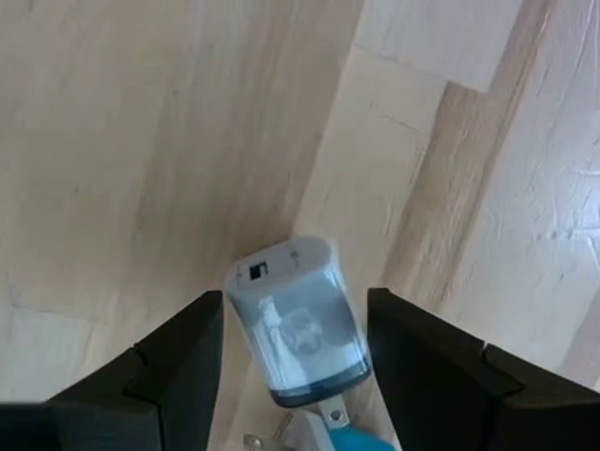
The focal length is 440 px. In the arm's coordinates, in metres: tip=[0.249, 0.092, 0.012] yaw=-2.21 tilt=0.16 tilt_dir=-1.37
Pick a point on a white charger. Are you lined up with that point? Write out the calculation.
White charger: at (289, 321)
Where the gripper would land: (304, 311)
Error right in the image ~ -0.004 m
Error up in the image ~ -0.002 m
Image right, in the arm's axes = (cos(yaw), sin(yaw)) = (cos(-2.21), sin(-2.21)) = (-0.597, -0.803)
Image up, in the arm's axes = (-sin(yaw), cos(yaw)) = (0.803, -0.597)
Move = error right * image right + error up * image up = -0.004 * (-0.597, -0.803) + (-0.002) * (0.803, -0.597) = (0.001, 0.004) m
Target = tip + move = (0.249, 0.092) + (0.001, 0.004) = (0.250, 0.096) m
Length of the move = sqrt(0.001**2 + 0.004**2) = 0.004 m
Lined up (within 0.02 m)? 0.004 < 0.02, so yes
